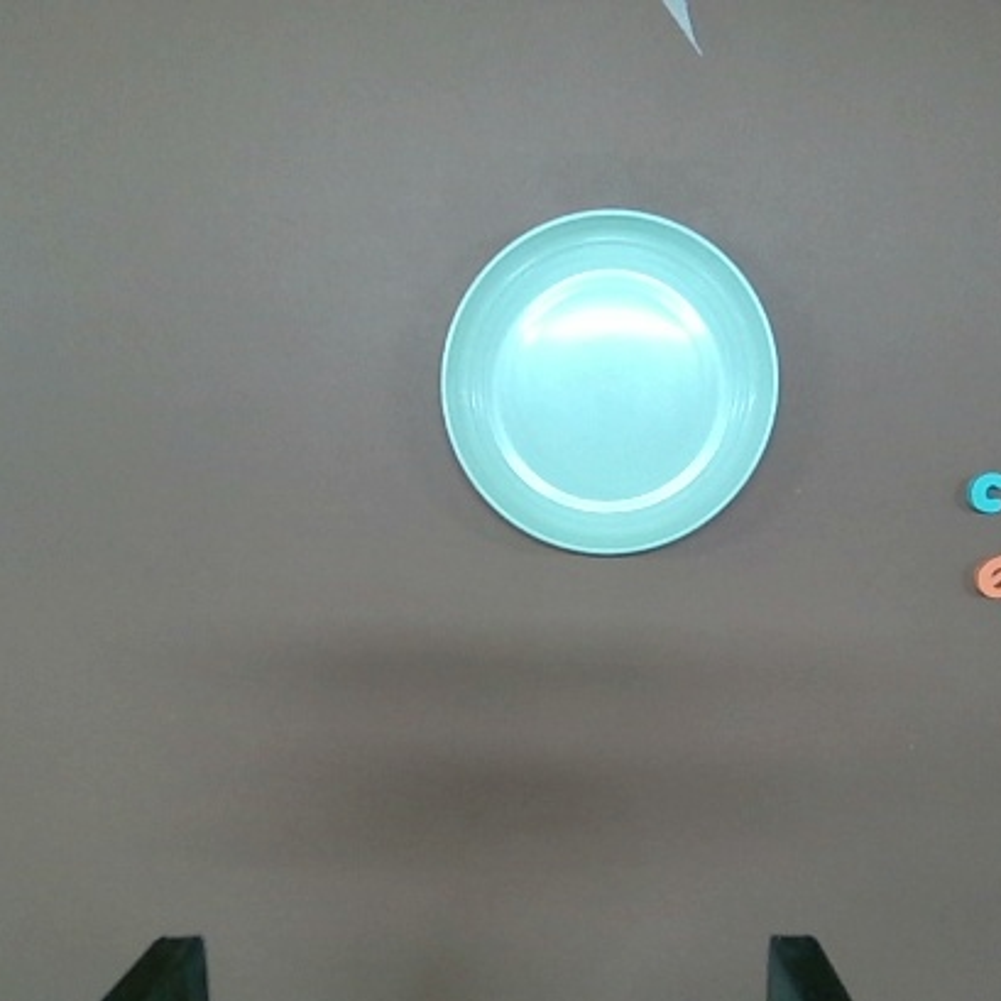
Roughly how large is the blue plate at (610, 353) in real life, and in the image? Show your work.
Actual size: about 19.8 cm
Opposite edges: (610, 211), (610, 554)
Apparent size = 554 - 211 = 343 px
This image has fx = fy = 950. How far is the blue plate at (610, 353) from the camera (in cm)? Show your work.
Distance = focal length * actual size / apparent size = 950 * 19.8 / 343 = 54.8 cm
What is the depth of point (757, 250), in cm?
56.4
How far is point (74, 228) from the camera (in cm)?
56.3
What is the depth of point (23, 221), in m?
0.563
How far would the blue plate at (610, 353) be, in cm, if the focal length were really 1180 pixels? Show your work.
Distance = focal length * actual size / apparent size = 1180 * 19.8 / 343 = 68.1 cm
